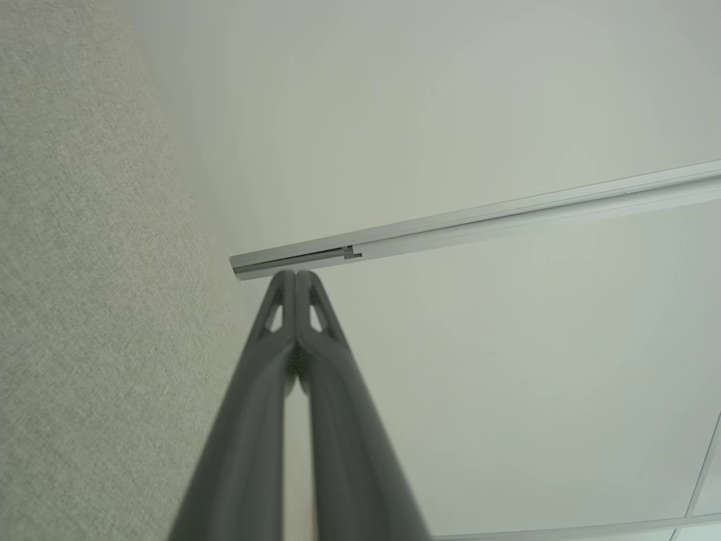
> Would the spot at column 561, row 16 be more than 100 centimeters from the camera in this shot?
no
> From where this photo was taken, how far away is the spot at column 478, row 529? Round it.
approx. 123 centimeters
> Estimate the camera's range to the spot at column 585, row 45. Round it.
approx. 60 centimeters
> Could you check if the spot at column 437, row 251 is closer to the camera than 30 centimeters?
no
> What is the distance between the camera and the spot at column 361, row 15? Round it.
approx. 56 centimeters
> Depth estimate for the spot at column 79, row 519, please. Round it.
approx. 17 centimeters
